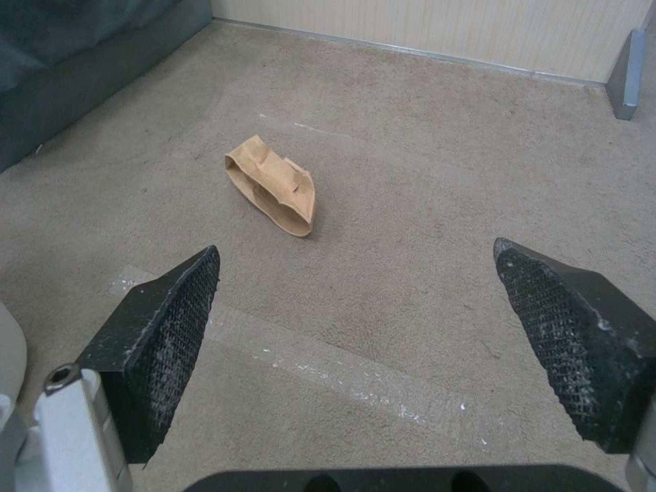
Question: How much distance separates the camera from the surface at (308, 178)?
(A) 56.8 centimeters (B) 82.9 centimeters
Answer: A

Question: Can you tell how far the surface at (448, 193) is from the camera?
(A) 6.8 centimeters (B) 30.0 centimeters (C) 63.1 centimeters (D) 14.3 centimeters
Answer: C

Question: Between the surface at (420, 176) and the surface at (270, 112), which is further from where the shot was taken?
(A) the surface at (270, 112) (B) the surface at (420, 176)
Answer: A

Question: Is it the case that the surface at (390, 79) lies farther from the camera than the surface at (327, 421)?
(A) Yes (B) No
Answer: A

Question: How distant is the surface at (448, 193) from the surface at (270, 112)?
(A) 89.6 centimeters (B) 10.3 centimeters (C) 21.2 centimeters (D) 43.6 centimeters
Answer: D

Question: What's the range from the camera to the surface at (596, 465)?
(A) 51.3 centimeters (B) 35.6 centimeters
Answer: B

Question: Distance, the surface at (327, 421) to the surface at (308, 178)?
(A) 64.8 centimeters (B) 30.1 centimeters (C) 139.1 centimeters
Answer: B

